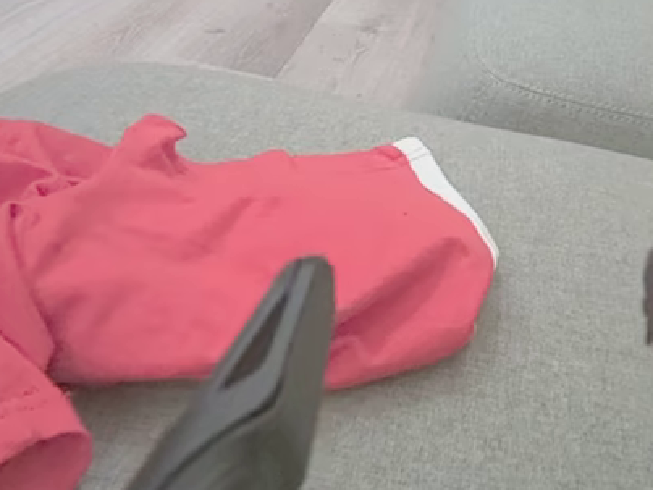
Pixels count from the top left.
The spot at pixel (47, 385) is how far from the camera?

22.9 cm

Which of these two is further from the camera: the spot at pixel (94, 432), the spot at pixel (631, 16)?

The spot at pixel (631, 16)

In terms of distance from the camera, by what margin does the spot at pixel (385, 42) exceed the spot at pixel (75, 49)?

20.9 cm

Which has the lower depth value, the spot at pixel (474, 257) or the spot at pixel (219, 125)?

The spot at pixel (474, 257)

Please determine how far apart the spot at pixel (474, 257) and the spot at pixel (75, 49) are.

117.8 cm

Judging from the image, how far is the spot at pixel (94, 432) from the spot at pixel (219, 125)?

21.0 cm

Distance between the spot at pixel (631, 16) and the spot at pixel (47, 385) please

63.8 cm

